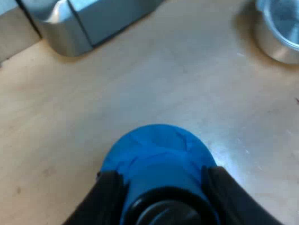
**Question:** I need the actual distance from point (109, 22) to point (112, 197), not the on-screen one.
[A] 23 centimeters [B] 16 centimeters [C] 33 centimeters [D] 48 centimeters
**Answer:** B

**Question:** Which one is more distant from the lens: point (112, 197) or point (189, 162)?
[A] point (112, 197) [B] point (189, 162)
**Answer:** B

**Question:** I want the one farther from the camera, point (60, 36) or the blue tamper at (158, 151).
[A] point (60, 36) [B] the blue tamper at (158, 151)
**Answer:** A

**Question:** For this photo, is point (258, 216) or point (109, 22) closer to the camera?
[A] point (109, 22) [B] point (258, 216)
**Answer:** B

